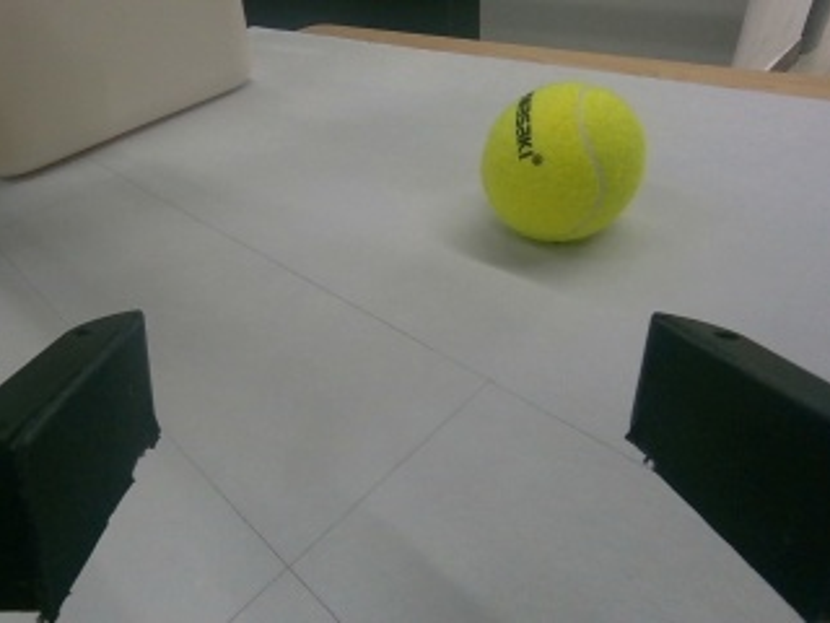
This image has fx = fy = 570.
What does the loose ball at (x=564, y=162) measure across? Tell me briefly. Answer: Edge to edge, the loose ball at (x=564, y=162) spans 0.062 m.
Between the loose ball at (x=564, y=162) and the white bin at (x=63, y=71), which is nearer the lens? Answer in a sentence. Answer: Comparing the white bin at (x=63, y=71) and the loose ball at (x=564, y=162), the smaller distance from the camera belongs to the loose ball.
